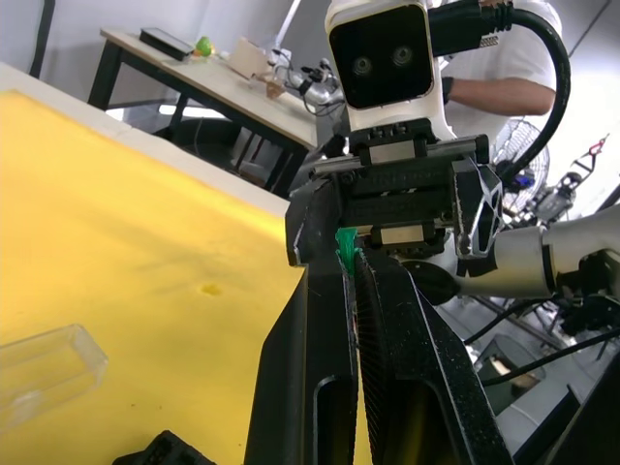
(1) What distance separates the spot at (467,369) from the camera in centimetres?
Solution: 6.1 centimeters
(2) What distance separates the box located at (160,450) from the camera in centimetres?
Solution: 18.6 centimeters
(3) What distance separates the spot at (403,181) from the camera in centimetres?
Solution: 17.2 centimeters
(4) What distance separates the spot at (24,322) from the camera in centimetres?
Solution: 22.7 centimeters
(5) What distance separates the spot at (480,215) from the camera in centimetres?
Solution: 13.4 centimeters
